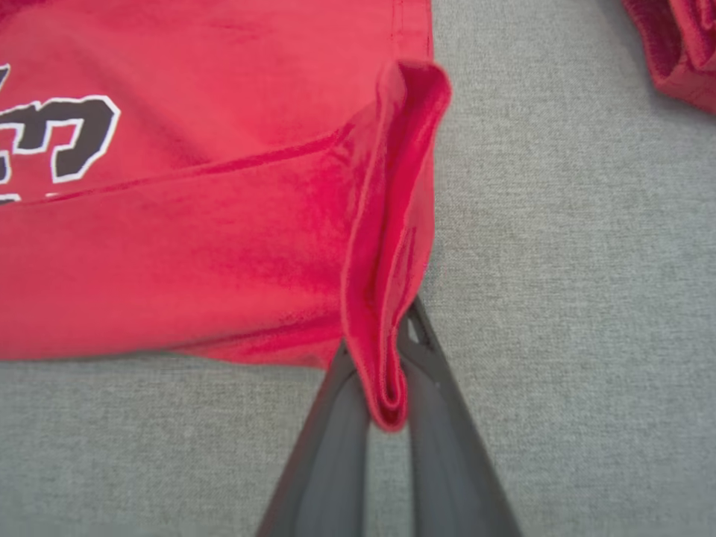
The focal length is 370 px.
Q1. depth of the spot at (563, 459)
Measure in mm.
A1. 123 mm

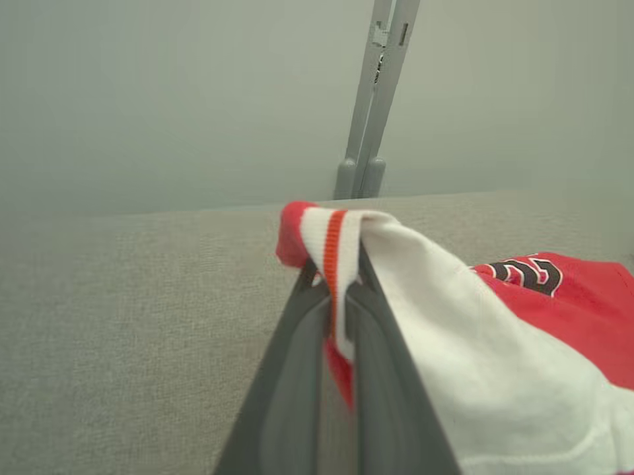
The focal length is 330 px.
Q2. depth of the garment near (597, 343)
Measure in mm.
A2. 261 mm

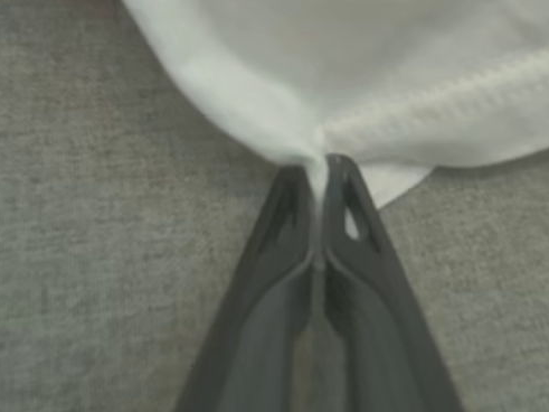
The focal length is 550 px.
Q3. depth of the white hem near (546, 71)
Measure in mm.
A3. 85 mm

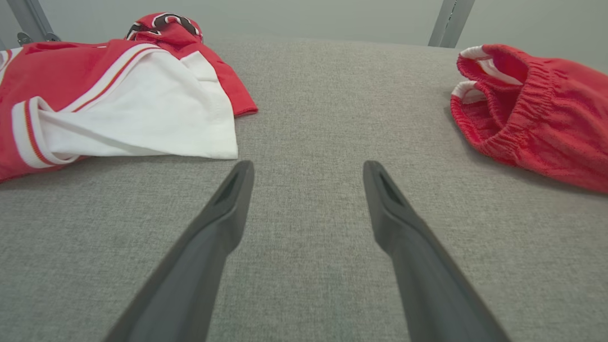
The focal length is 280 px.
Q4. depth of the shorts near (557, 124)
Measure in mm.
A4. 177 mm

